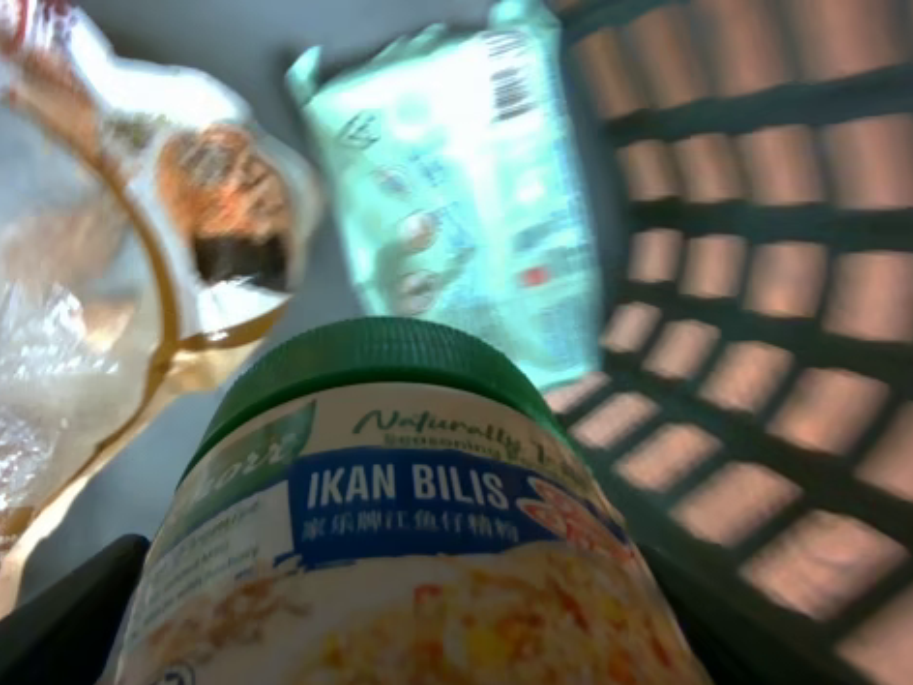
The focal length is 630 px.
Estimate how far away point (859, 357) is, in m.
0.145
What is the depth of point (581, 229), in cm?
19.1
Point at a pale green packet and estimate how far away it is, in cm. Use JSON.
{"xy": [440, 124], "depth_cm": 17.7}
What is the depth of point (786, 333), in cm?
16.1
